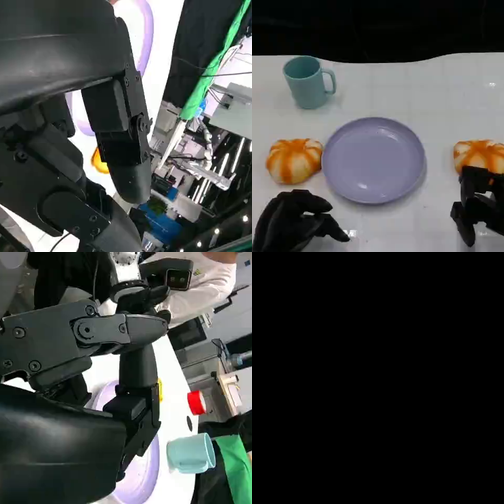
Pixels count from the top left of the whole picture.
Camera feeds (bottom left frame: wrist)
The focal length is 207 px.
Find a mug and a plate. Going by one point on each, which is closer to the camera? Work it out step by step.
Mug: pixel (191, 451), depth ≈ 46.4 cm
Plate: pixel (142, 477), depth ≈ 34.6 cm
Compare the depths: 34.6 < 46.4
Closer to the camera: plate
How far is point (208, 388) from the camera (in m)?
1.75
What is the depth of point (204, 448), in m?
0.45
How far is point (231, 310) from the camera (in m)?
2.24
